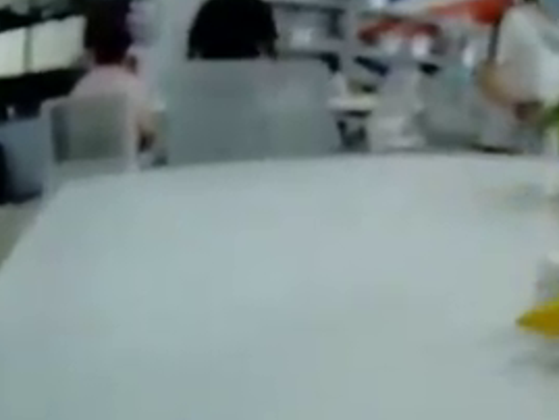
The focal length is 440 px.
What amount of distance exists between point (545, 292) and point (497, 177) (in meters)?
0.742

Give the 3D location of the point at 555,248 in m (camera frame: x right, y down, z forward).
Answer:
(0.404, 0.053, 0.560)

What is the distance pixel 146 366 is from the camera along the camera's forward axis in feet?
1.167

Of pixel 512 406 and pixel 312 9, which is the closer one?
pixel 512 406

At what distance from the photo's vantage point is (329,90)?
1.204m

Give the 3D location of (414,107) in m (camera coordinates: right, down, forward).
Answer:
(0.813, -0.654, 2.637)

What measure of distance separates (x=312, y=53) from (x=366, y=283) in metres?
4.950

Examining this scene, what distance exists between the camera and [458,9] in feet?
17.272

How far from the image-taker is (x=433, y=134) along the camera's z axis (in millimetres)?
2625

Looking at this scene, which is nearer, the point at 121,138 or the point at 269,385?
the point at 269,385

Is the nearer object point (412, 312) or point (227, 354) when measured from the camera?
point (227, 354)

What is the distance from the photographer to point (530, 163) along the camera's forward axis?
120.9cm

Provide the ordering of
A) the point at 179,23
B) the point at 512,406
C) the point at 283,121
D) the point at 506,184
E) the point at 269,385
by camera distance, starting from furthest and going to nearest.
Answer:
the point at 179,23 → the point at 283,121 → the point at 506,184 → the point at 269,385 → the point at 512,406

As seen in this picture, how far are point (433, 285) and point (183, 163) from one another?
2.621 feet

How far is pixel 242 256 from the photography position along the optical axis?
0.566 metres

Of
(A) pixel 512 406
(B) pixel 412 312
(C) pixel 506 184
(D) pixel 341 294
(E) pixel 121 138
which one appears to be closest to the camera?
(A) pixel 512 406

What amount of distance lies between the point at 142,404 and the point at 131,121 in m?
1.683

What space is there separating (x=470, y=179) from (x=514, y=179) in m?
0.140

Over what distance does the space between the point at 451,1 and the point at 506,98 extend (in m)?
4.703

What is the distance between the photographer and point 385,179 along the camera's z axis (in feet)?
3.104

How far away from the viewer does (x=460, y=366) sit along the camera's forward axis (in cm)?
32.7

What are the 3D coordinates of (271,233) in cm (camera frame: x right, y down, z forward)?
(-1.2, 3.3, 64.0)

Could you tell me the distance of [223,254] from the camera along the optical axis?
573mm
